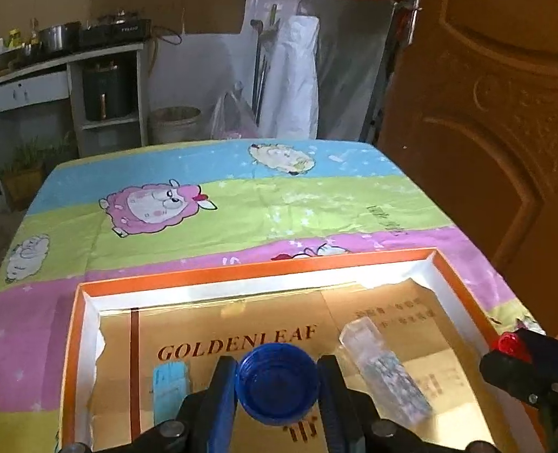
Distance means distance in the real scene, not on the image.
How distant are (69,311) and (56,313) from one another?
1.2cm

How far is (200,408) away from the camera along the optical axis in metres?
0.083

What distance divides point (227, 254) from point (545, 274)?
561 millimetres

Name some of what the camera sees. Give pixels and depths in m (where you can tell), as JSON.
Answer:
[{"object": "clear tube", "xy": [386, 372]}, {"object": "shallow box", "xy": [456, 275], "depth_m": 0.252}, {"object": "blue cap", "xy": [278, 388], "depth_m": 0.104}]

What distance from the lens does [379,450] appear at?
0.065 m

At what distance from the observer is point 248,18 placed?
5.431ft

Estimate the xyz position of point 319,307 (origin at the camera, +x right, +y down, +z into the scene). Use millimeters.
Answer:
(31, 62, 248)

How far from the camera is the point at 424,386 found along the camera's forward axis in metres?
0.195

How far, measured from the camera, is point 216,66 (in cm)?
173.0

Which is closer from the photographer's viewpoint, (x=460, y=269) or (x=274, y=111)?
(x=460, y=269)

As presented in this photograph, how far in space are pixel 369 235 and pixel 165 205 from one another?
0.220m

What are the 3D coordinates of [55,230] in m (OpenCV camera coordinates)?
(-0.241, -0.006, 0.303)

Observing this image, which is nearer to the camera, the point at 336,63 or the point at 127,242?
the point at 127,242

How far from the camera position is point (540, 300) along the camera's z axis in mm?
467

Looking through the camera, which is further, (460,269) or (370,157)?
(370,157)

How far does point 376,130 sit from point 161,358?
1076mm

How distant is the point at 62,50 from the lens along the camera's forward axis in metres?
1.097

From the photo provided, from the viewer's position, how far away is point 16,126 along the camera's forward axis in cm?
128.7
